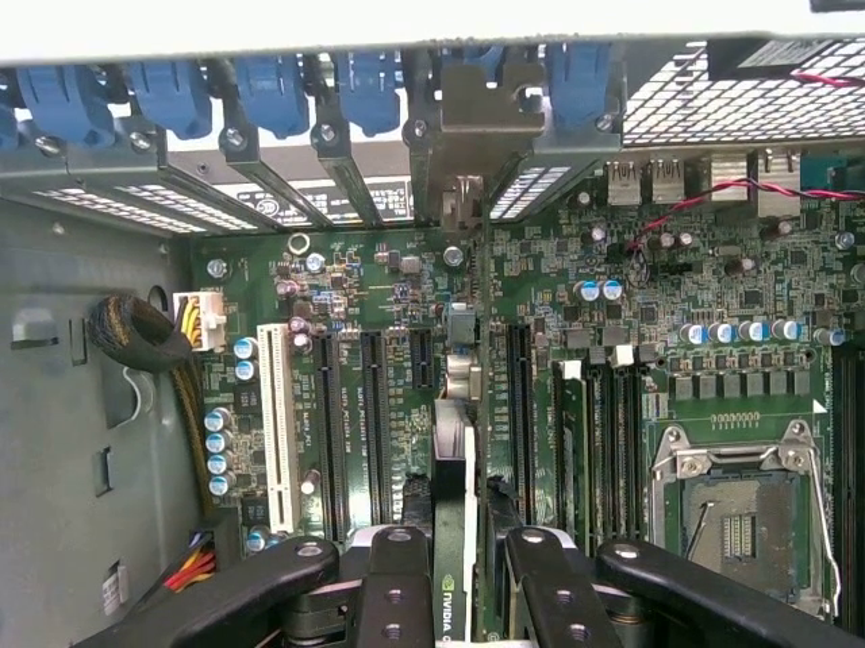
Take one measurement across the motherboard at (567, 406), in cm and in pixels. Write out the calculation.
Real span ≈ 27.2 cm
Endpoints: (209, 428), (836, 390)
Apparent span = √((836 - 209)² + (428 - 390)²) = 628 px
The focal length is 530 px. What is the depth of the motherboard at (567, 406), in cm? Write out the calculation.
Distance = focal length × real span / apparent span = 530 × 27.2 / 628 = 23.0 cm
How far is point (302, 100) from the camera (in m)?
0.11
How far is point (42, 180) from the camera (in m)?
0.12
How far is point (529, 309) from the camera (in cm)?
22.8
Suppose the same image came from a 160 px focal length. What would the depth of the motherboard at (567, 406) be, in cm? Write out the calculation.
Distance = focal length × real span / apparent span = 160 × 27.2 / 628 = 6.9 cm
